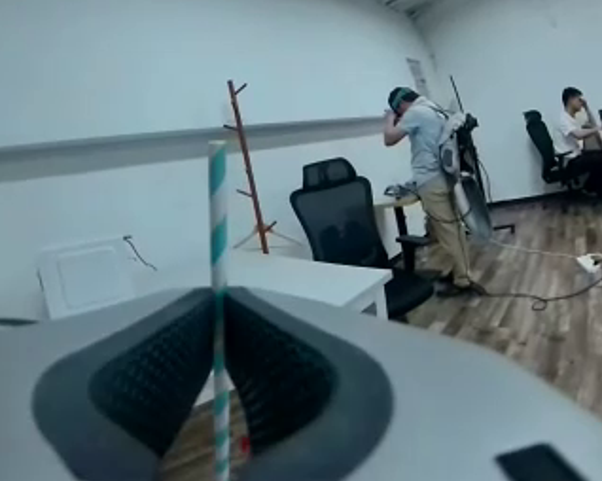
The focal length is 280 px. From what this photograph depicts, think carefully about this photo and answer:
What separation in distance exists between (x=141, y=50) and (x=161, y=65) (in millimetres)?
155

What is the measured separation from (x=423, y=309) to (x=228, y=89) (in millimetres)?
1998

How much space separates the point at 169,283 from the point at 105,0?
5.346ft

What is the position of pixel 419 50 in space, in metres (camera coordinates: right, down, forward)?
(1.881, -2.553, 3.561)

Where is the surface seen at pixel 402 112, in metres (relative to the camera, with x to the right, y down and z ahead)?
(0.785, -0.881, 1.993)

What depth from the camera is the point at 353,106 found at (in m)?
2.417

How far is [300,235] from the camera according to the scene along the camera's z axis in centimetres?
217.3

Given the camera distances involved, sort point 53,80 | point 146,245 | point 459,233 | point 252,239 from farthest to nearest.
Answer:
point 459,233
point 252,239
point 146,245
point 53,80

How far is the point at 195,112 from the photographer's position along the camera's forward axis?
143.7 cm

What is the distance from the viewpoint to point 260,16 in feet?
5.652

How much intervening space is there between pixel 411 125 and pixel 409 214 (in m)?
1.554

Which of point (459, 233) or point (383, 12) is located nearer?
point (459, 233)

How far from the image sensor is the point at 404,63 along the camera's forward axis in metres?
3.173

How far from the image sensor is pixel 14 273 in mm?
988

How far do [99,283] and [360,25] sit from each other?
3355 mm

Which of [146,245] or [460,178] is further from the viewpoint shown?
[460,178]

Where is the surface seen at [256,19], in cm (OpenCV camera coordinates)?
(-25.1, -162.7, 170.4)

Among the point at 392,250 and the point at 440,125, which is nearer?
the point at 440,125

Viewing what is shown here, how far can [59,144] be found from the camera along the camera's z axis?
3.317ft

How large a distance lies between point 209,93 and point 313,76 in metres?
1.009

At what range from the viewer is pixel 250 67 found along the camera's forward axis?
168.2cm

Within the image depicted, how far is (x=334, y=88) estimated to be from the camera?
225.1cm

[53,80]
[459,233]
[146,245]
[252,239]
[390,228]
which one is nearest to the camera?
[53,80]
